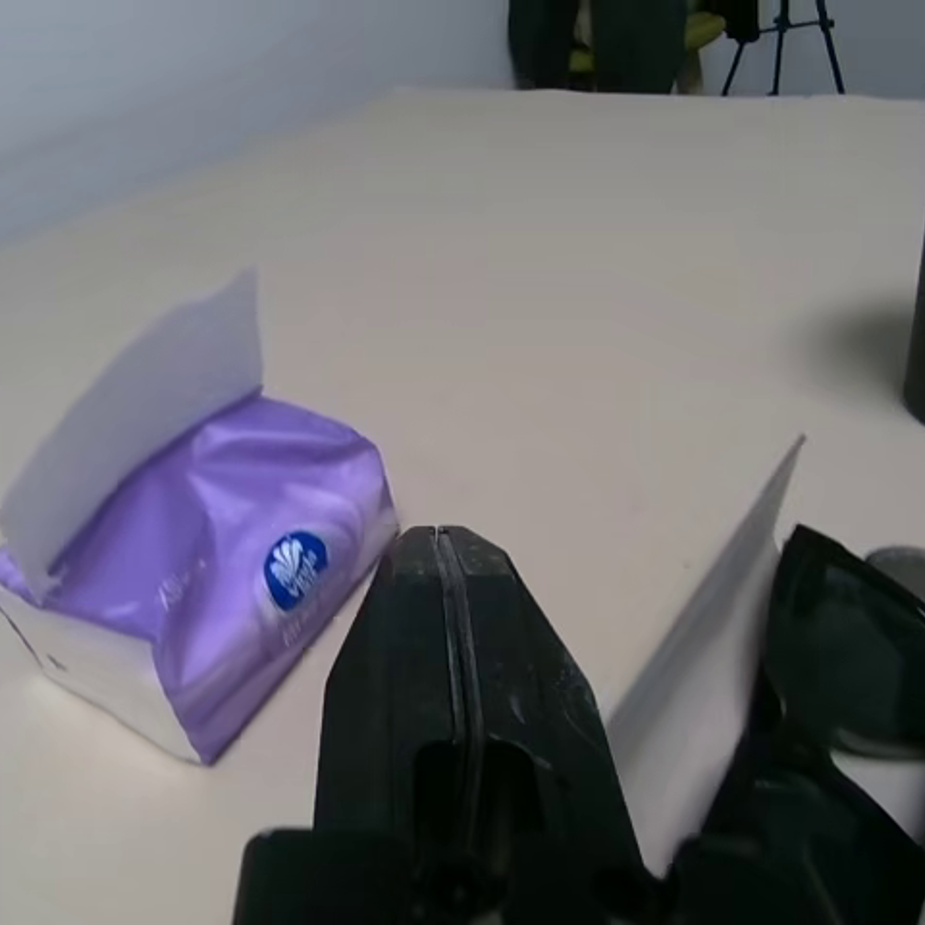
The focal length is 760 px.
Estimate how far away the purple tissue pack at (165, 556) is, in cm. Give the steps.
Actual size ~ 12.4 cm
Edges: (62, 683), (289, 405)
Apparent size = sqrt((289 - 62)**2 + (683 - 405)**2) = 359 px
Distance from the camera = focal length * actual size / apparent size = 760 * 12.4 / 359 = 26.3 cm
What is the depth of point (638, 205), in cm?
52.0
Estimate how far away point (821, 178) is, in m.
0.487
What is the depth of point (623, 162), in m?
0.602
